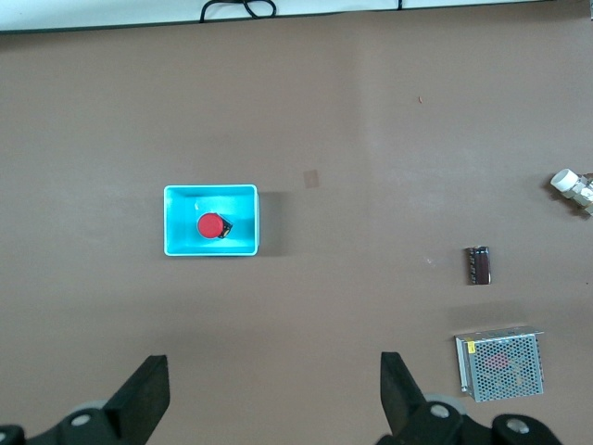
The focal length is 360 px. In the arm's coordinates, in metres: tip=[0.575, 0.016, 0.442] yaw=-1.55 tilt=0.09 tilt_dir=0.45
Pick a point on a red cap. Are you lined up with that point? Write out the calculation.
Red cap: at (210, 226)
Spot straight below the gripper: (304, 262)
Offset right in the picture ≈ -0.137 m
Offset up in the picture ≈ 0.063 m
Picture right, in the arm's axes = (cos(yaw), sin(yaw)) = (cos(-1.55), sin(-1.55)) = (0.021, -1.000)
Picture up, in the arm's axes = (-sin(yaw), cos(yaw)) = (1.000, 0.021)
Move = offset right × picture right + offset up × picture up = -0.137 × (0.021, -1.000) + 0.063 × (1.000, 0.021) = (0.060, 0.138) m
Goal = tip + move = (0.575, 0.016) + (0.060, 0.138) = (0.635, 0.154) m
Distance to move = √(0.060² + 0.138²) = 0.150 m
Lined up (within 0.02 m)? 0.150 ≥ 0.02, so no
